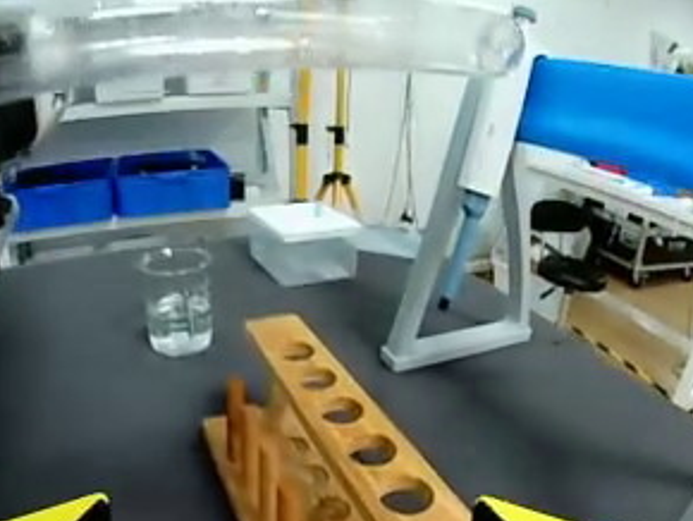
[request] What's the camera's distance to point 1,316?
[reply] Looks like 47.3 centimeters.
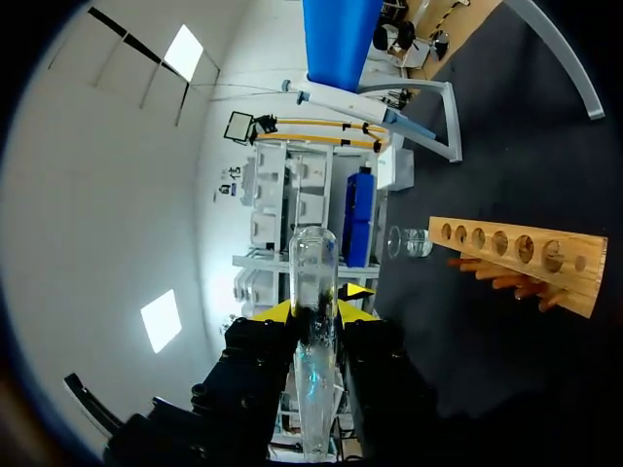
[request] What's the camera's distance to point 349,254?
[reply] Looks like 183.1 centimeters.
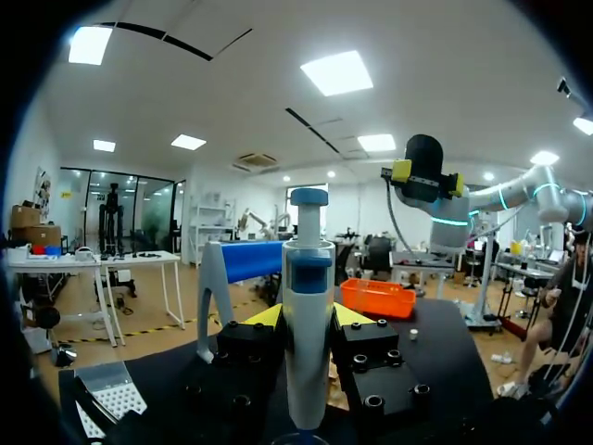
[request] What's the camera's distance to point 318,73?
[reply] Looks like 148.2 centimeters.
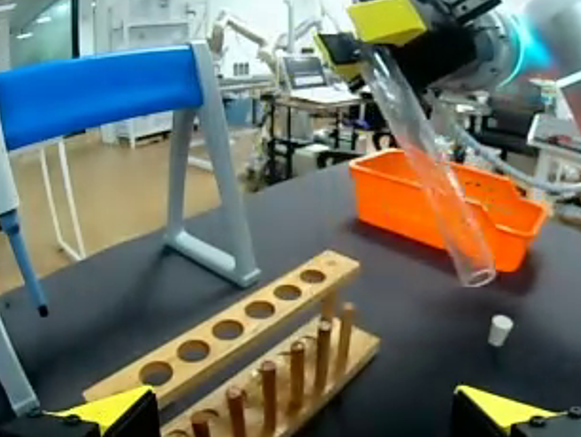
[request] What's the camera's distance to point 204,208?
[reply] Looks like 269.0 centimeters.
